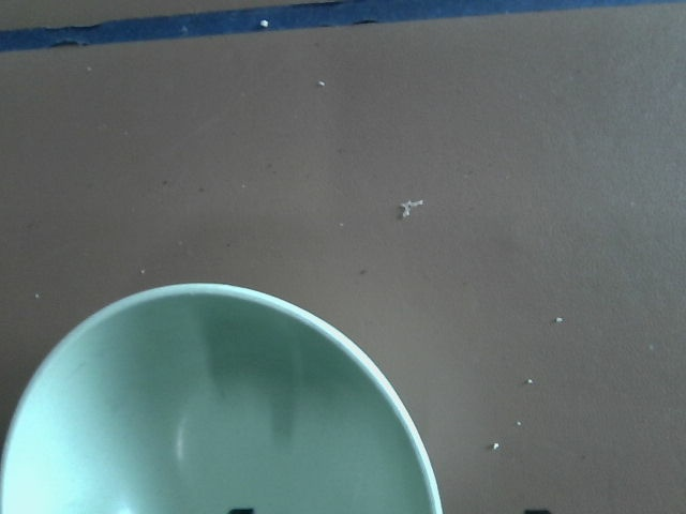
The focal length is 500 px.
### How far is point (x=462, y=350) from me, looking through this camera?
(a) 0.184 metres
(b) 0.084 metres
(a)

### What is the distance between the camera and point (x=254, y=78)?
(a) 0.200 metres
(b) 0.331 metres
(c) 0.121 metres
(d) 0.548 metres
(a)

### Estimate depth: point (x=419, y=133).
(a) 0.187 metres
(b) 0.108 metres
(a)

### Is point (x=615, y=192) or is point (x=232, y=104) the farther one from the camera?
(a) point (x=232, y=104)
(b) point (x=615, y=192)
(a)

### From where this photo was taken, how far away is point (x=403, y=102)?
(a) 0.533 metres
(b) 0.189 metres
(c) 0.317 metres
(b)

### Please tell me the depth of point (x=368, y=23) as seen from the camera.
(a) 0.191 metres
(b) 0.118 metres
(c) 0.312 metres
(a)

### Distance of point (x=403, y=102) relative to point (x=615, y=192)?
(a) 0.319 metres
(b) 0.083 metres
(c) 0.162 metres
(b)

